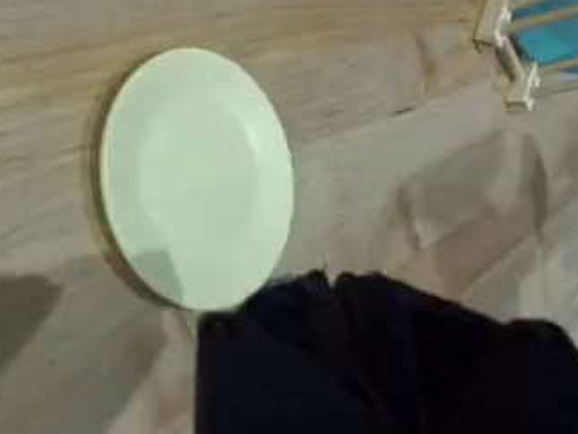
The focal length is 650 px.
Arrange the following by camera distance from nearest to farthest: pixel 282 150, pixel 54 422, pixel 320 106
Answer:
pixel 54 422 < pixel 282 150 < pixel 320 106

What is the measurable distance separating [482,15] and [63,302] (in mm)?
421

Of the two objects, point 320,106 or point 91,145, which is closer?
point 91,145

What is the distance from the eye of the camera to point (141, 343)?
0.260 metres

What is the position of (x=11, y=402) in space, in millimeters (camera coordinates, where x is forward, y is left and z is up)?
(213, 96, -65)

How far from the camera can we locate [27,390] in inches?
8.58

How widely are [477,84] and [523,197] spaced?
11.7 cm

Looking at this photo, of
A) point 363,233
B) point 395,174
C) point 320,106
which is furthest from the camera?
point 395,174

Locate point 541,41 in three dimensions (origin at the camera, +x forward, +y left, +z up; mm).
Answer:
(560, -196, 138)

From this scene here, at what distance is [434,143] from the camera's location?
1.533 feet

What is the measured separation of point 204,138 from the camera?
0.964 feet

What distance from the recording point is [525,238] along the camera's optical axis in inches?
22.93

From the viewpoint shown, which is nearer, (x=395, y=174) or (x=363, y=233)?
(x=363, y=233)

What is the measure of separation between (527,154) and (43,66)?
46.3cm

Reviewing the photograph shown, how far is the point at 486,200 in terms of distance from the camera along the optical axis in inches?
20.72

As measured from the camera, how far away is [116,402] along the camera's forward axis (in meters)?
0.248

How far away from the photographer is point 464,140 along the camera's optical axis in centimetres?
50.4

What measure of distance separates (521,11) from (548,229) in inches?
7.78

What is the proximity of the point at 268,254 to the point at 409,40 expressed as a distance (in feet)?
0.676

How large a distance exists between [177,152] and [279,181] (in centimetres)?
6.5

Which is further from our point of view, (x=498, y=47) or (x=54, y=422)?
(x=498, y=47)

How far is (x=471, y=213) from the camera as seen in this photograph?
0.506m

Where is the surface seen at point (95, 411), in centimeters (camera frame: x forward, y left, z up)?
(24.0, 7.4, -7.5)
